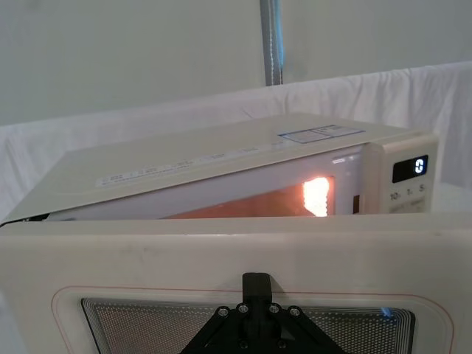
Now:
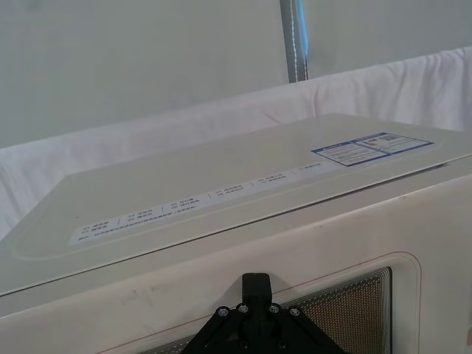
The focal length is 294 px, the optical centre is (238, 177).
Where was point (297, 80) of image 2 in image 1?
[273, 84]
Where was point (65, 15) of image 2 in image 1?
[66, 12]
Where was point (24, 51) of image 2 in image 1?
[26, 42]
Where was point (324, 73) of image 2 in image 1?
[297, 81]
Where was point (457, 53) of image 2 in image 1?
[405, 72]
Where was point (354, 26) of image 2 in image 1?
[324, 43]
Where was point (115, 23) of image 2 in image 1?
[112, 24]
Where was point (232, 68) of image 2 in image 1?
[216, 71]
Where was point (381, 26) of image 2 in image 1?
[347, 44]
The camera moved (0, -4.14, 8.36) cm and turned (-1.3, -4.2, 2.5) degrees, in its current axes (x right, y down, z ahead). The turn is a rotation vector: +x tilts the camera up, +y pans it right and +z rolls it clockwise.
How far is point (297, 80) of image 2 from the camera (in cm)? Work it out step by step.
Same point in image 1: (273, 84)
Lens distortion: small
Corrected for the turn = (273, 84) rotated by (1.3, 4.2, -2.5) degrees = (291, 74)
Parallax in x = 291 - 297 = -6 px, too small to triangulate
Estimated depth: about 76.2 cm
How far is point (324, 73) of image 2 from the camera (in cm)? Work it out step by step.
Same point in image 1: (297, 81)
Lens distortion: small
Corrected for the turn = (297, 81) rotated by (1.3, 4.2, -2.5) degrees = (316, 69)
Parallax in x = 316 - 324 = -8 px, too small to triangulate
Estimated depth: about 78.1 cm
